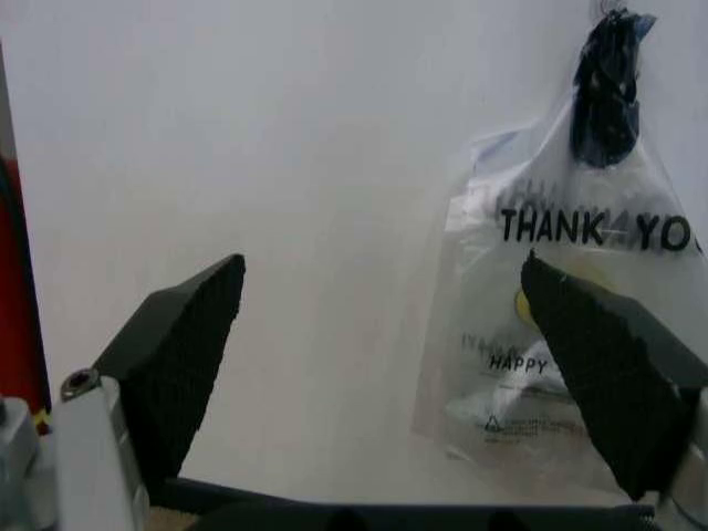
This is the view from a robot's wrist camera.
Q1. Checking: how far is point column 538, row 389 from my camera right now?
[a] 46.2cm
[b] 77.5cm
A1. a

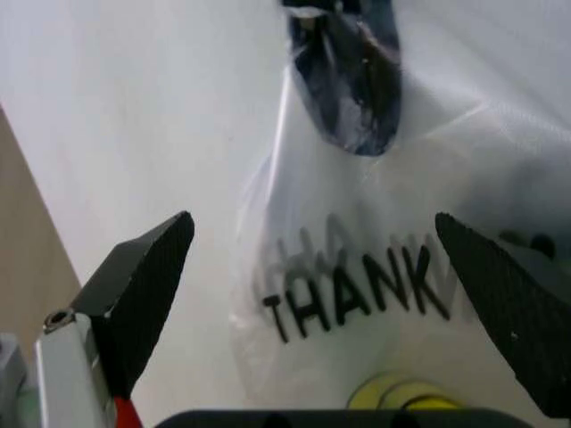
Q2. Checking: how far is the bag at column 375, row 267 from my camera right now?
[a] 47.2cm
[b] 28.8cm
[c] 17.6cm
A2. c

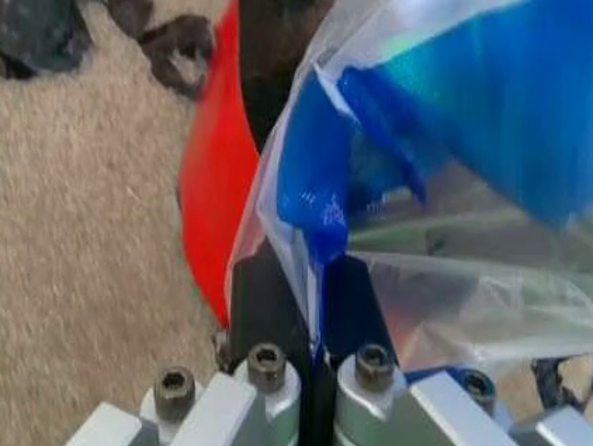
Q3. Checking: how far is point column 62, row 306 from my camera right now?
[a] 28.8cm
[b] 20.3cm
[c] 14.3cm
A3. a

